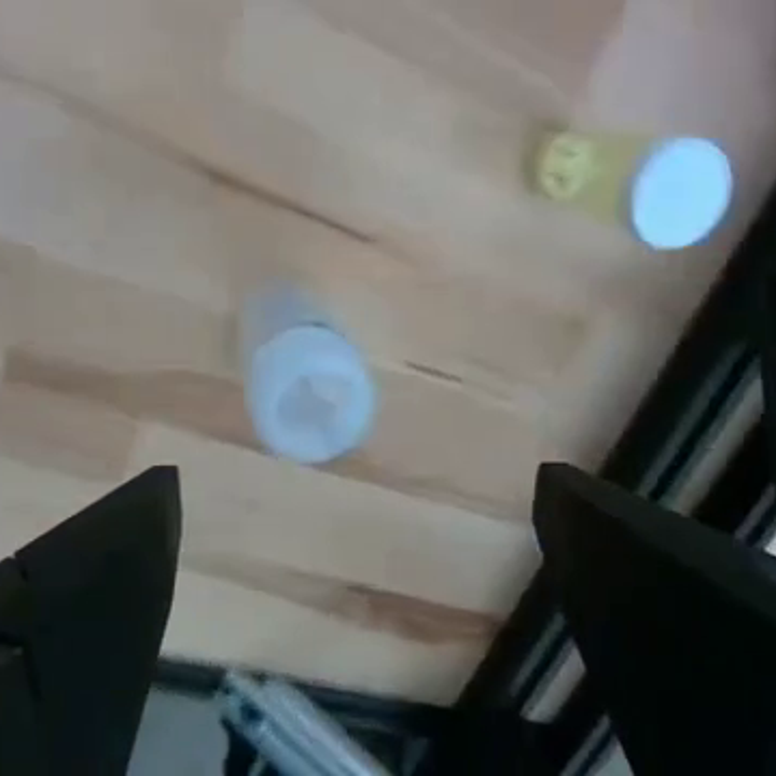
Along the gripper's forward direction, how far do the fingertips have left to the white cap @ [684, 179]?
~7.9 centimeters

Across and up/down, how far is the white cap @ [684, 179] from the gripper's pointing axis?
8.1 centimeters right, 4.2 centimeters up

